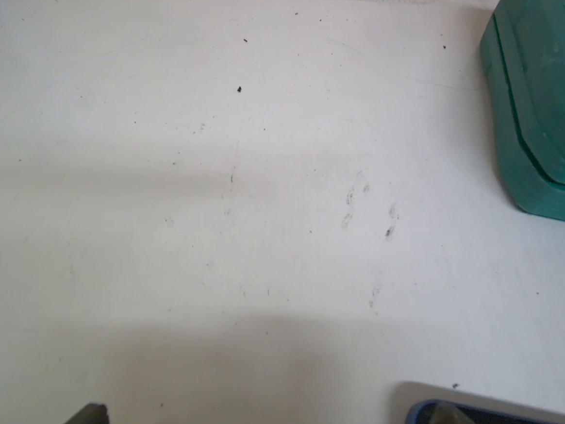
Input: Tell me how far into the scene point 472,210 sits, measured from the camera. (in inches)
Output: 7.7
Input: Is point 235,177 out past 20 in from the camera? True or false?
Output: False
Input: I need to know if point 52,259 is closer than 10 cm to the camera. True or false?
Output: False
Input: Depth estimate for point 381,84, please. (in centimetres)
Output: 25.9
